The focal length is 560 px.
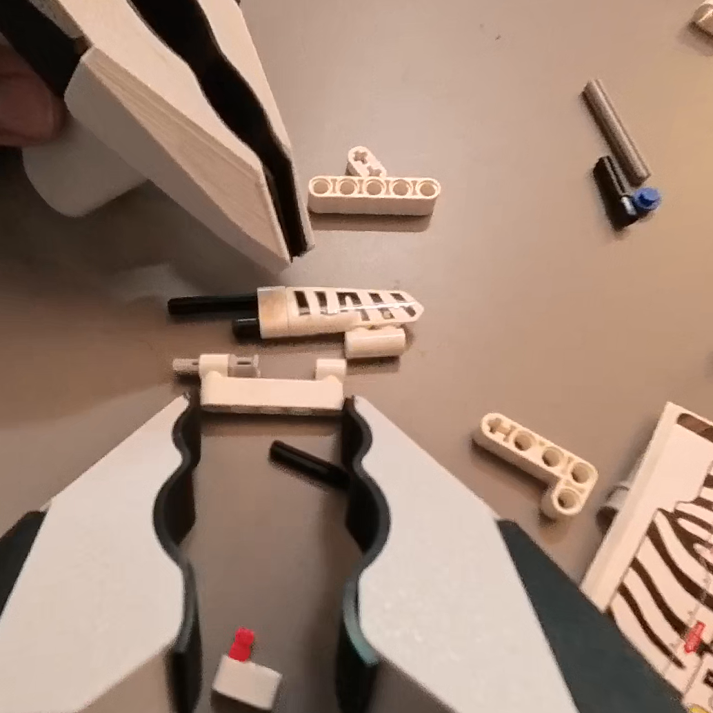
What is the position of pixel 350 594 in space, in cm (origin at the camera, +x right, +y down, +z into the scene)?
(-0.1, 3.4, 7.5)

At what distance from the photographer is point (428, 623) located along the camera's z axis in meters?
0.071

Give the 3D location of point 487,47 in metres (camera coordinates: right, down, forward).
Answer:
(0.042, -0.102, 0.220)

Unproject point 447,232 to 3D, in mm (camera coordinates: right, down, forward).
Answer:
(27, -36, 187)

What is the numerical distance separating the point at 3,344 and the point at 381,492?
5.02 inches

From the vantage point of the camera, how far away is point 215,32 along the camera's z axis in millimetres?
148

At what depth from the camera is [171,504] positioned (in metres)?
0.093

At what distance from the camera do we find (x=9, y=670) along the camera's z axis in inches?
2.23

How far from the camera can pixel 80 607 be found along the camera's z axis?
0.066 metres

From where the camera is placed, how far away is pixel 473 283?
18.0 cm

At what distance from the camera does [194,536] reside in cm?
13.9

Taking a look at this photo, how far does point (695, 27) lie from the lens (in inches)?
9.06

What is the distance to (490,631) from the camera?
0.071 metres
